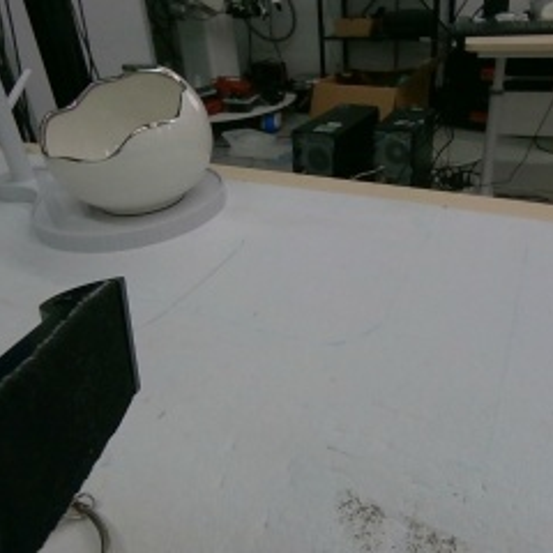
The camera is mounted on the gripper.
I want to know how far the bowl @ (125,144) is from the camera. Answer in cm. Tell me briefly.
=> It's 36.0 centimetres away.
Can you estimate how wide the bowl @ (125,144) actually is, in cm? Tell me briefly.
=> Probably around 12.6 centimetres.
